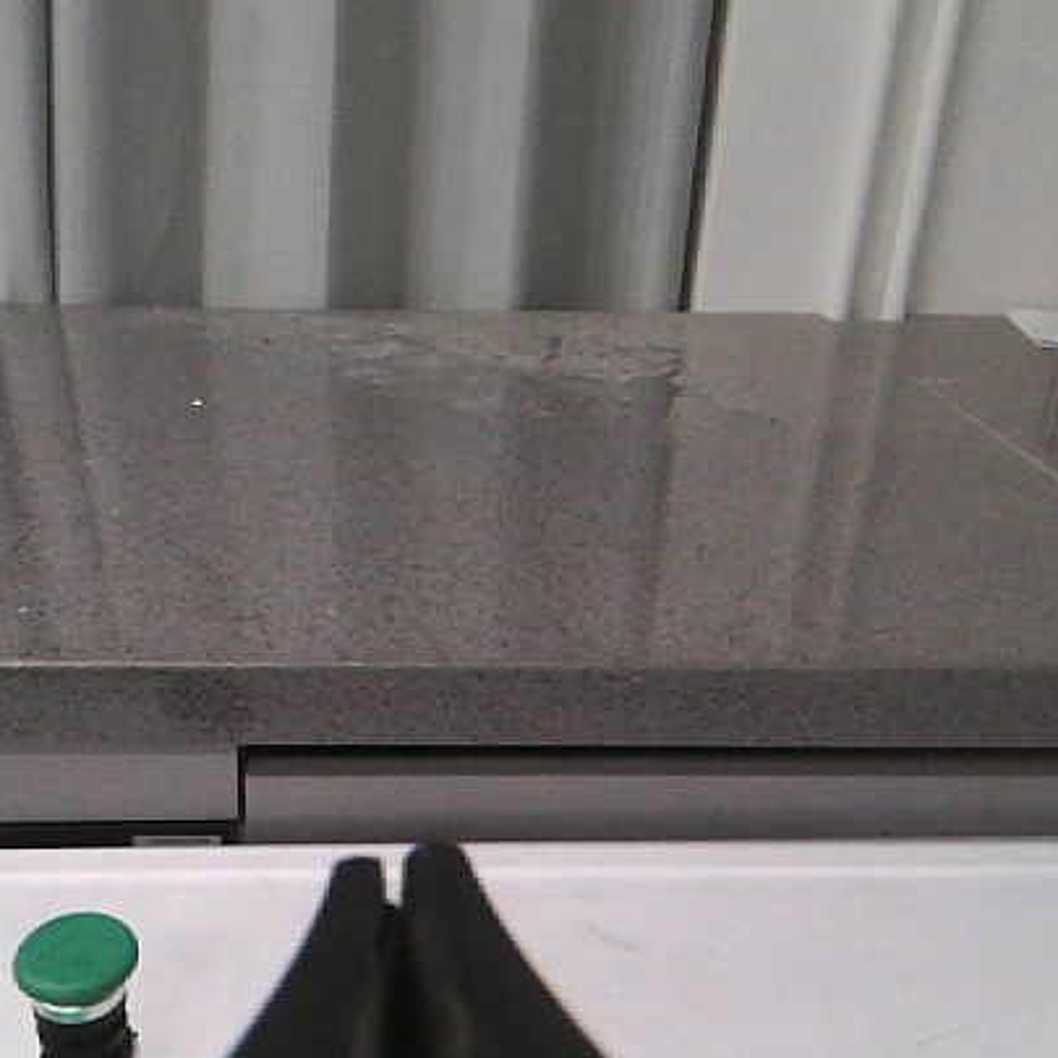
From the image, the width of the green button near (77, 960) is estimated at 1.5 inches.
